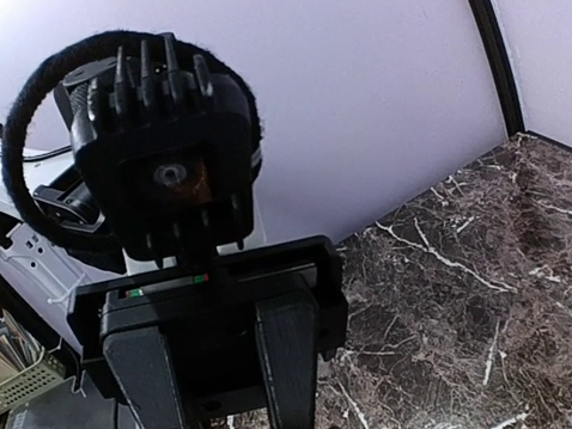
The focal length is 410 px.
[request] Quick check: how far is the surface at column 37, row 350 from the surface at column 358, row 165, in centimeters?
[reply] 72.3 centimeters.
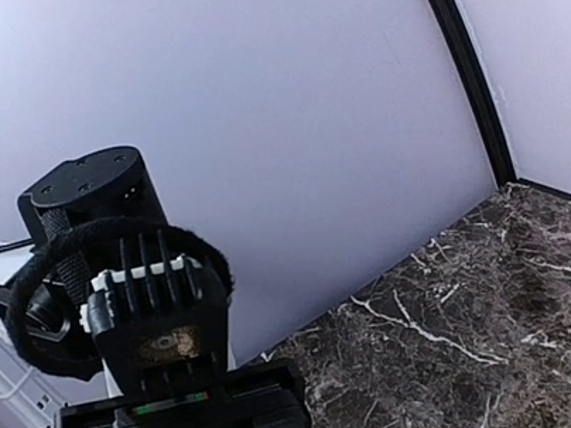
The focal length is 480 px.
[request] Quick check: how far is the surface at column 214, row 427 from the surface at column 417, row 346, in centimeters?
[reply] 46.7 centimeters.
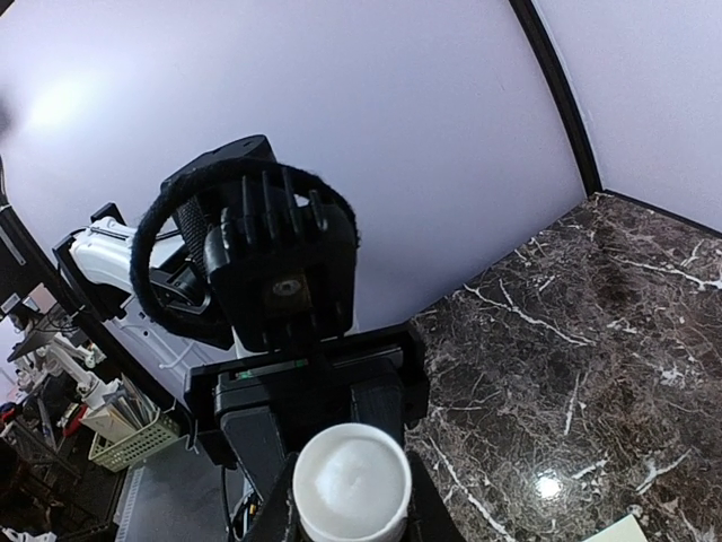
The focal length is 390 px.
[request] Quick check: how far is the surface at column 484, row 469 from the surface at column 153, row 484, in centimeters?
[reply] 67.0 centimeters.
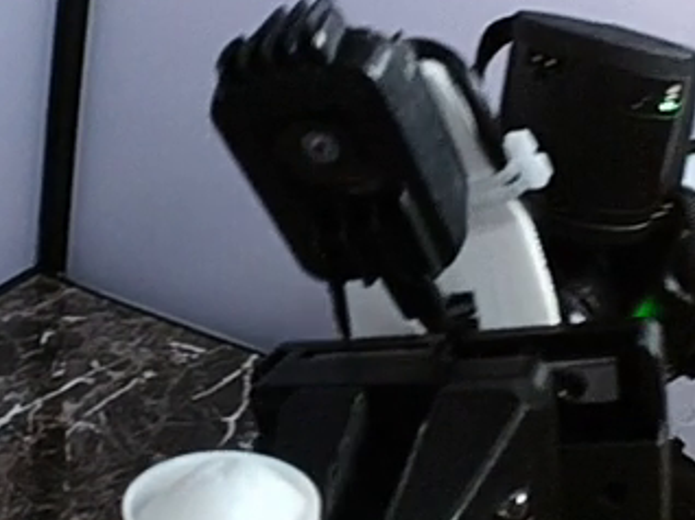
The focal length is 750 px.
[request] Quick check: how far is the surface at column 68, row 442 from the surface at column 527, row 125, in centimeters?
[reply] 53.7 centimeters.
